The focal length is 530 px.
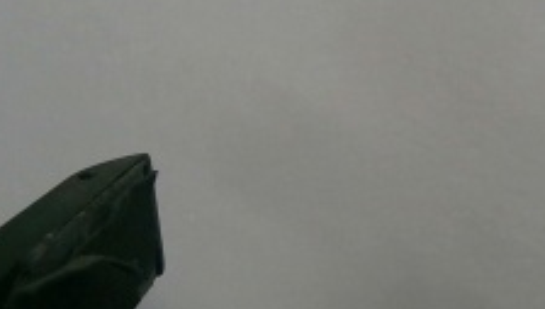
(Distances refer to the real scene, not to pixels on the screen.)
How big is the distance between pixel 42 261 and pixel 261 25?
16.3 centimetres

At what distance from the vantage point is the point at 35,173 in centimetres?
20.9

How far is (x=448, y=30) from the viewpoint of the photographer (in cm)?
19.6

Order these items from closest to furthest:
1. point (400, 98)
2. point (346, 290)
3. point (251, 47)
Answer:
point (346, 290), point (400, 98), point (251, 47)

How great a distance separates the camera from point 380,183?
17.9cm

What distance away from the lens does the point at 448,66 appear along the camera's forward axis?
7.49 inches

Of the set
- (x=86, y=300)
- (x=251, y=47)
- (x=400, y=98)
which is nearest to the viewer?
(x=86, y=300)

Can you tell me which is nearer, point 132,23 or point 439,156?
point 439,156

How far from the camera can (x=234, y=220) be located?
18.6 cm

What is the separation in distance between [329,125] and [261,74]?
0.035m

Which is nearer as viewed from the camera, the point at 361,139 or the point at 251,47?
the point at 361,139

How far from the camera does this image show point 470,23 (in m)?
0.195

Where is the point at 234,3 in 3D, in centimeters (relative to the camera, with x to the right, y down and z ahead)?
(-1.4, -6.2, 22.1)

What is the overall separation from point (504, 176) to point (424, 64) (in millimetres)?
52

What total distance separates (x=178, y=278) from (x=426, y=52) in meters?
0.120

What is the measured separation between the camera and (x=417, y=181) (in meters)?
0.177

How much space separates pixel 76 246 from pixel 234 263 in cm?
11.1

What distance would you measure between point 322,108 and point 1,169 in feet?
0.392

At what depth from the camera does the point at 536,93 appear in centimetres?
17.9

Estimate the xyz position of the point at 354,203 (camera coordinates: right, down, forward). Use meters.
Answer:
(0.028, 0.017, 0.179)

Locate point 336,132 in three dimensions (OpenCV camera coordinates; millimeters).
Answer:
(24, -8, 190)

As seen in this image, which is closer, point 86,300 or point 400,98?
point 86,300

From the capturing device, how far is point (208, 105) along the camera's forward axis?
0.205 m
